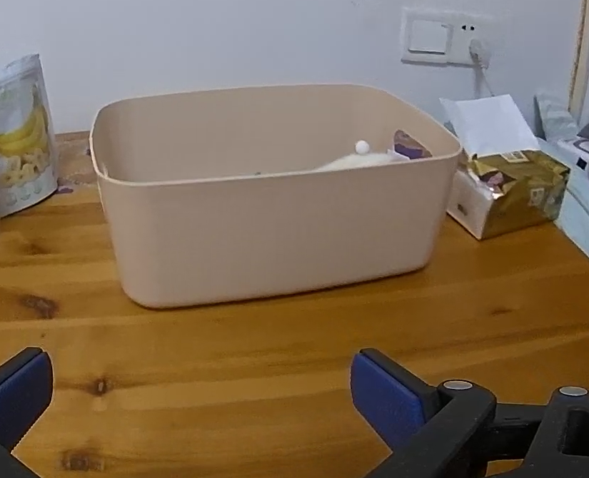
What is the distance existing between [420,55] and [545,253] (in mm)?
421

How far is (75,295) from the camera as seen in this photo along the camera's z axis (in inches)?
16.31

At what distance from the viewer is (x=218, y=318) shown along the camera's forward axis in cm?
40.5

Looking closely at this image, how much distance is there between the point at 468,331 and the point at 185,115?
0.33 m

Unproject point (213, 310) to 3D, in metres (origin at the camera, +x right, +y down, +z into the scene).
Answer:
(-0.063, 0.056, 0.411)

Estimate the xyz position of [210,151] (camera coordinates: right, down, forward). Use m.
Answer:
(-0.086, -0.090, 0.539)

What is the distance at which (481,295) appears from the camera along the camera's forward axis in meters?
0.45

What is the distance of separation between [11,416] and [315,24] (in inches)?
28.85

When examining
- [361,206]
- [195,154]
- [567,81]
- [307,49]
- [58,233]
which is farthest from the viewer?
[567,81]

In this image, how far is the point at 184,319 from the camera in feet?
1.32

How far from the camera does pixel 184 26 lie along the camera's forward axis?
0.69 m

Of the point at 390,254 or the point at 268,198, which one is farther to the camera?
the point at 390,254

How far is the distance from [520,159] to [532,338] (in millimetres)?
218

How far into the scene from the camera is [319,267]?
0.41 m

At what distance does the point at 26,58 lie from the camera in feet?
1.66

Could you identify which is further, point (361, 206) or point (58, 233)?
point (58, 233)

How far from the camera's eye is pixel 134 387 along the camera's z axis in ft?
1.11

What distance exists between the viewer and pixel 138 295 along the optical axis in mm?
391

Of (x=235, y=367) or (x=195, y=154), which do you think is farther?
(x=195, y=154)

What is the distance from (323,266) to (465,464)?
329mm

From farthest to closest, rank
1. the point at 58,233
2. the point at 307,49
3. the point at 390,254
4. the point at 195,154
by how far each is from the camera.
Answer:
1. the point at 307,49
2. the point at 195,154
3. the point at 58,233
4. the point at 390,254

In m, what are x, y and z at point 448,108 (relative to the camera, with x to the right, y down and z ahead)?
(0.169, -0.137, 0.547)

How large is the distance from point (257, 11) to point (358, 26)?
0.16 m
